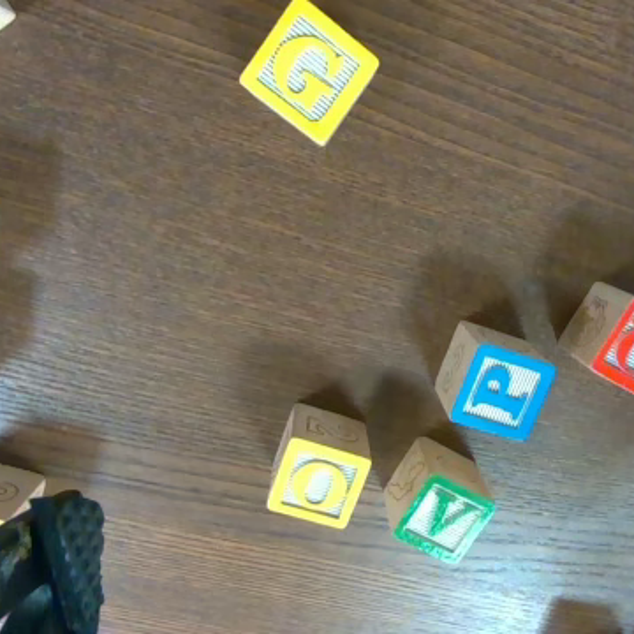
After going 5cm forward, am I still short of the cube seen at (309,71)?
Yes.
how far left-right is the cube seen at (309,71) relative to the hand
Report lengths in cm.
Left 2.1cm.
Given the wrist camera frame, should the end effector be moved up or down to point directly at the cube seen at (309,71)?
Up.
